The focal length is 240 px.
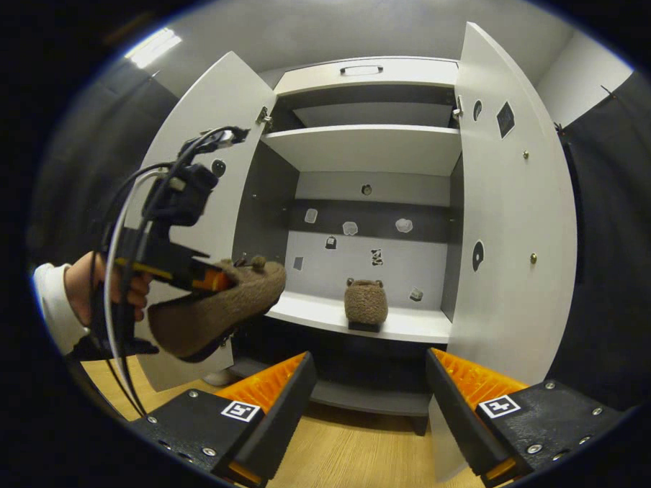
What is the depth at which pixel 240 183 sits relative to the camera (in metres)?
0.492

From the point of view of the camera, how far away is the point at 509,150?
0.493ft

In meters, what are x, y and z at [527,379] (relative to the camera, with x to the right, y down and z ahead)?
(0.127, 0.106, 0.078)

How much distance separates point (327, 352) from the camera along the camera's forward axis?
0.615 metres

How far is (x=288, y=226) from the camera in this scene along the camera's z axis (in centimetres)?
76.8

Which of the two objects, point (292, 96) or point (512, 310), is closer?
point (512, 310)

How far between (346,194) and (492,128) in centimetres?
56.0

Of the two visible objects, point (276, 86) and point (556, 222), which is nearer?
point (556, 222)

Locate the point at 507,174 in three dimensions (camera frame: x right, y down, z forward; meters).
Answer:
(0.175, -0.081, 0.162)

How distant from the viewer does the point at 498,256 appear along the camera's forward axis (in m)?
0.181

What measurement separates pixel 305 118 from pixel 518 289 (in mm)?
768

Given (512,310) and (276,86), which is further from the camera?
(276,86)

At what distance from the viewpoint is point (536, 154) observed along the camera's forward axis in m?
0.102

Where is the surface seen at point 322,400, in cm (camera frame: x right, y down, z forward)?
(-2.4, 36.7, 37.0)

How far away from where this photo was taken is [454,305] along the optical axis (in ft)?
1.404

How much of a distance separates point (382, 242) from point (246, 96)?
1.965 feet

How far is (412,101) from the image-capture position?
0.474 m

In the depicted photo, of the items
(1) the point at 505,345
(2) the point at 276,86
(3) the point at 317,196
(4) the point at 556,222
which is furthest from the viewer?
(3) the point at 317,196

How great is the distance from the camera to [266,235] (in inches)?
25.51

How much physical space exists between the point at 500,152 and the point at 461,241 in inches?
12.04

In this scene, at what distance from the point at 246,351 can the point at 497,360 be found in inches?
23.57

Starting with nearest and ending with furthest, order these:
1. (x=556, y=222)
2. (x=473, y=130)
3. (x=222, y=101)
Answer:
(x=556, y=222) < (x=473, y=130) < (x=222, y=101)

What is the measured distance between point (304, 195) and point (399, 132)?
0.428 metres
